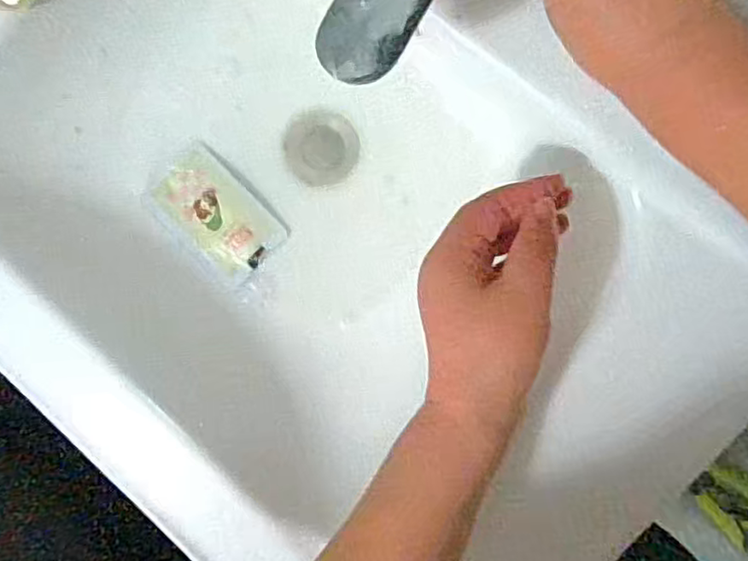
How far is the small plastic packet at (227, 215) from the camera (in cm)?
51.4
